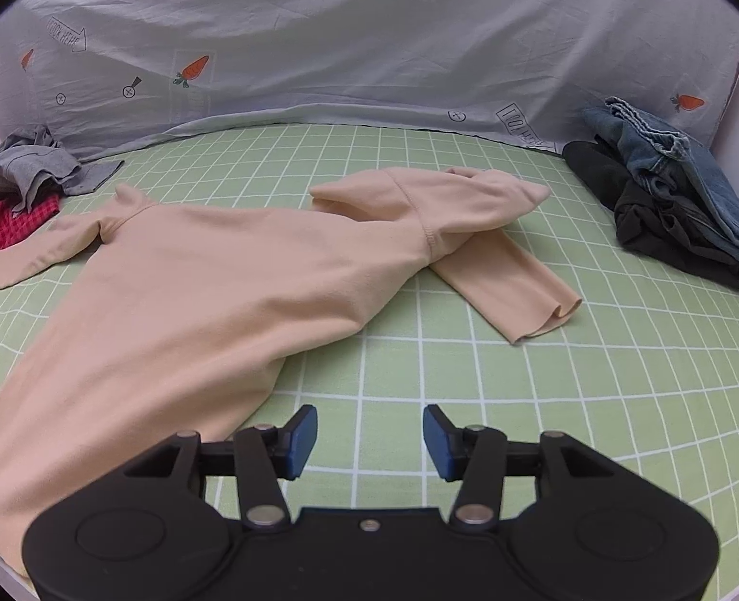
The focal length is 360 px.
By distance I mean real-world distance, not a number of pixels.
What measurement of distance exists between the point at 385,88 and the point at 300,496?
21.54 inches

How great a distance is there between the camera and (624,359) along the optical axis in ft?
0.770

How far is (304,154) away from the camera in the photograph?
445 mm

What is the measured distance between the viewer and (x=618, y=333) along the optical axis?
0.252 meters

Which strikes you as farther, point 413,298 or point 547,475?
point 413,298

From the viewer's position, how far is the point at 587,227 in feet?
1.157

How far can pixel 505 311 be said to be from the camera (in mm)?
261

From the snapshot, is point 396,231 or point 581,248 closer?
point 396,231

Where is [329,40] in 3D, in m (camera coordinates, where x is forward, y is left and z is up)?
(0.439, 0.062, 0.394)

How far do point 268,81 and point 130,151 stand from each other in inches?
11.47

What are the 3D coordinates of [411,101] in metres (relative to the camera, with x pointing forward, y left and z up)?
(0.505, -0.065, 0.315)

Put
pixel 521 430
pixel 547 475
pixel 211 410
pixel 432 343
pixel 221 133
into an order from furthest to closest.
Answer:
1. pixel 221 133
2. pixel 432 343
3. pixel 521 430
4. pixel 211 410
5. pixel 547 475

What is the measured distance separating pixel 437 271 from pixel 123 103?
633 mm

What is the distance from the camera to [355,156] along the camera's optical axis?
17.40 inches

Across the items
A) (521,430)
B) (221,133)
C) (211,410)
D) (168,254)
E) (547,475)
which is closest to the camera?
(547,475)

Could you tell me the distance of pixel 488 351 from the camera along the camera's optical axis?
241 millimetres

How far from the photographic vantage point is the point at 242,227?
31.0 centimetres

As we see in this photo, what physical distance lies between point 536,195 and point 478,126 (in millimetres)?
298

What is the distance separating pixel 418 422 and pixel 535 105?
0.507m

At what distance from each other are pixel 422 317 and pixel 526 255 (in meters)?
0.112

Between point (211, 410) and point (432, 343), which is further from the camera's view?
point (432, 343)

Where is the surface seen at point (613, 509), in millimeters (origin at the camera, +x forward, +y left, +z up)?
(46, -44, -37)

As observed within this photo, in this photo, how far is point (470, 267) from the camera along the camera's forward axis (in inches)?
11.37
